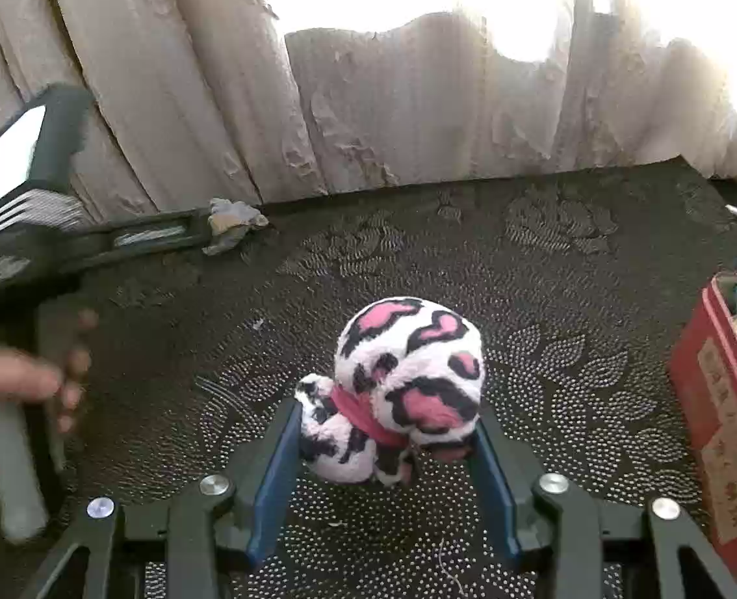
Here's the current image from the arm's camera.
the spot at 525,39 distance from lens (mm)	229
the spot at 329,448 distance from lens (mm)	100
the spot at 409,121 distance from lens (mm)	319
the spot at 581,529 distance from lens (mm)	56
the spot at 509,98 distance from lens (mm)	277
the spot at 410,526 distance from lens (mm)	144
